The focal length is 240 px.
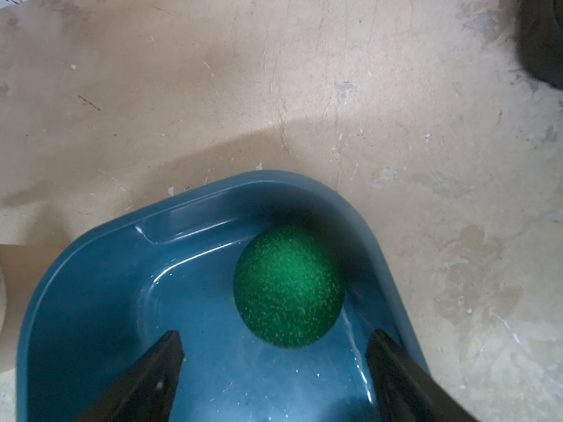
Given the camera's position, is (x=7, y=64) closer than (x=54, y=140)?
No

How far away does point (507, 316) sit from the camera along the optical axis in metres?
0.144

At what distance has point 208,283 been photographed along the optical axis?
160 mm

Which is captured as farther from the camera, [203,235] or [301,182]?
[203,235]

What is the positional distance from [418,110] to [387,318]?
0.143 metres

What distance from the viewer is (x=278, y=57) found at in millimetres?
196

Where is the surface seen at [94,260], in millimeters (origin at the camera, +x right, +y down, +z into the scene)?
(-97, 24, 119)

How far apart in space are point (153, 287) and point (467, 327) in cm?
20.0

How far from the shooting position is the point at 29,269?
143 mm

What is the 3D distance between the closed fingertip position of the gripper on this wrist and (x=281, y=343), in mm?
18

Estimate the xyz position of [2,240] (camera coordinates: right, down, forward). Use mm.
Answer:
(-235, 23, 190)

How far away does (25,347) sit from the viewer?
0.330ft

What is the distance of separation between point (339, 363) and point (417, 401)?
0.085 metres

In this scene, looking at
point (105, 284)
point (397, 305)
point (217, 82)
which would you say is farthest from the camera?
point (217, 82)

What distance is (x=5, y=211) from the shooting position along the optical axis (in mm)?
195

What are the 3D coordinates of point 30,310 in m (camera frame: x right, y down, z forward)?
(-0.115, 0.042, 0.103)

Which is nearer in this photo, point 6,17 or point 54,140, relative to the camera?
point 54,140

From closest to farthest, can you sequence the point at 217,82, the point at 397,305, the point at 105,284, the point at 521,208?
1. the point at 397,305
2. the point at 105,284
3. the point at 521,208
4. the point at 217,82

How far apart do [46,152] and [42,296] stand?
0.540 ft

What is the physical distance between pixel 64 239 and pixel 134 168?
3.03 inches

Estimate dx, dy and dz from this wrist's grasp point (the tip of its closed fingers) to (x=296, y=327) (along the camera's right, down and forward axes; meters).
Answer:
(0.009, -0.001, 0.013)

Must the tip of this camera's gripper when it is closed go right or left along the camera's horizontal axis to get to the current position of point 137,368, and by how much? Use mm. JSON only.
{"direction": "left", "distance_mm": 41}

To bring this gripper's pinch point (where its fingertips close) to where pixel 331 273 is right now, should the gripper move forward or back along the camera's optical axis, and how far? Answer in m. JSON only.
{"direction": "forward", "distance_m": 0.018}

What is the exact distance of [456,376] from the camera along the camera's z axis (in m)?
0.140

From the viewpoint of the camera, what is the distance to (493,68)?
0.573 feet

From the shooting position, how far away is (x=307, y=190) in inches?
4.11
